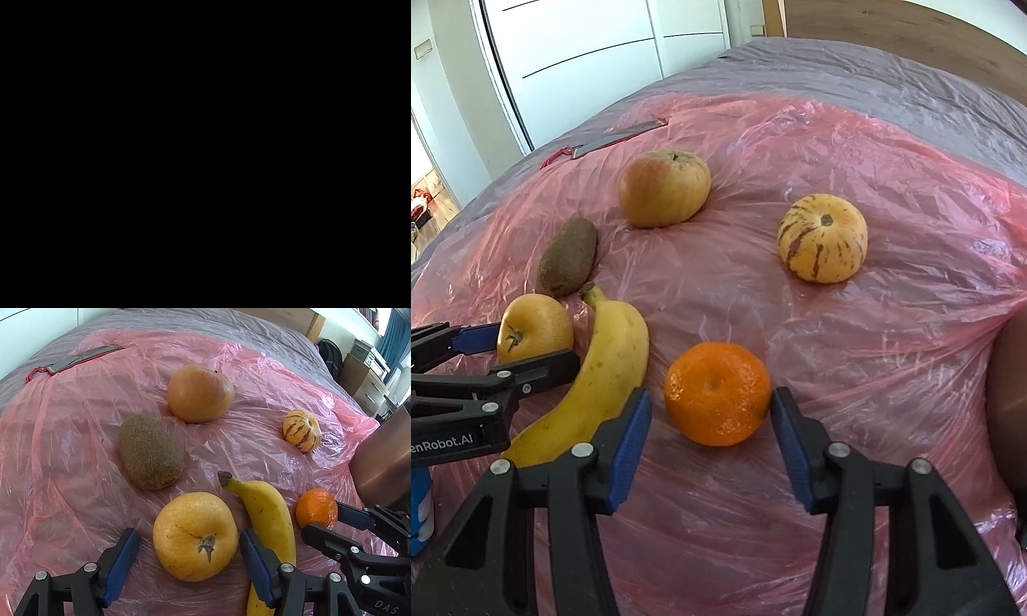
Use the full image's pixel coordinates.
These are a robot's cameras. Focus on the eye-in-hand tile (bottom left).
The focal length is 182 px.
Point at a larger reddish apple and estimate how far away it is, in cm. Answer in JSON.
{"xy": [199, 394], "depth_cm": 15.6}
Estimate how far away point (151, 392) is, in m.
0.182
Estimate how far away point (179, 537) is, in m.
0.089
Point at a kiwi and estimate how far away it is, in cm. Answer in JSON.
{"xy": [149, 456], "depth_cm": 12.7}
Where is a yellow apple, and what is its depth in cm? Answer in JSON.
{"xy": [195, 535], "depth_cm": 9.0}
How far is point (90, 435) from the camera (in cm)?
13.9
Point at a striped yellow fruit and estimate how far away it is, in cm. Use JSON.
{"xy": [301, 429], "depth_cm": 16.8}
